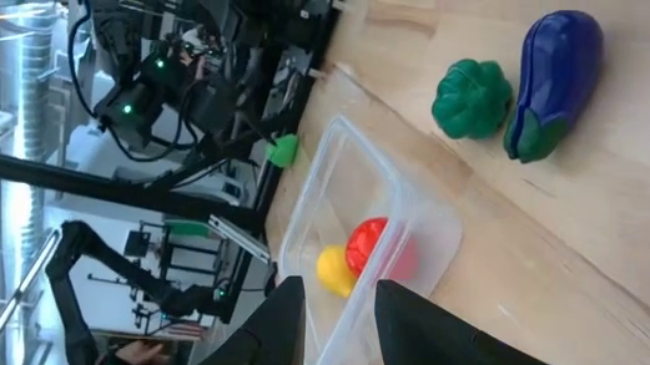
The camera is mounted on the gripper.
> If you read the photo like a line of English text, does the purple toy eggplant come after or before the middle?
after
> If the picture were flipped upside down, would the yellow toy lemon be below the purple toy eggplant?
no
> In a mirror-image copy of this picture, where would the yellow toy lemon be relative to the purple toy eggplant: left or right?
right
> If the two were slid sideways, each keeping its distance from the camera, until they overlapped in the picture, which of the yellow toy lemon or the purple toy eggplant would be partly hidden?
the yellow toy lemon
